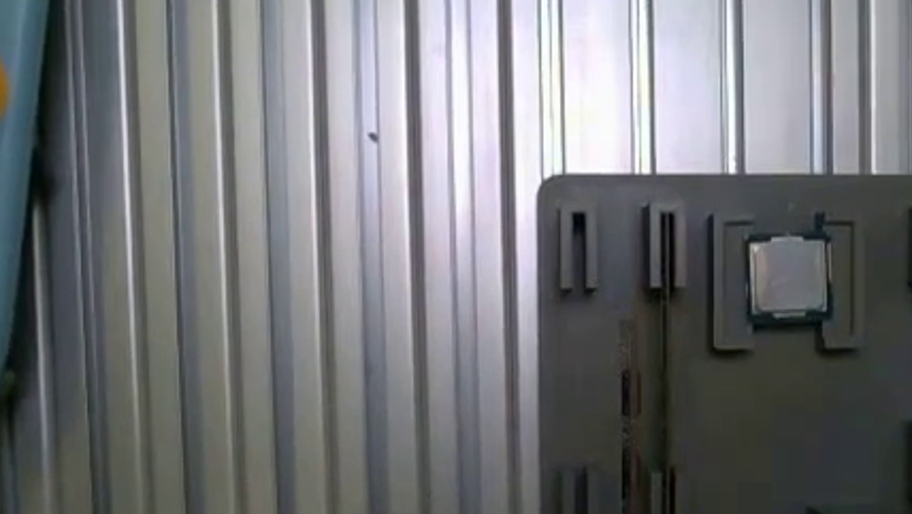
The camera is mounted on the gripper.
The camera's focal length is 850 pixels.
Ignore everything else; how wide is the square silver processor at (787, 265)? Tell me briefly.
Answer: Probably around 32 millimetres.
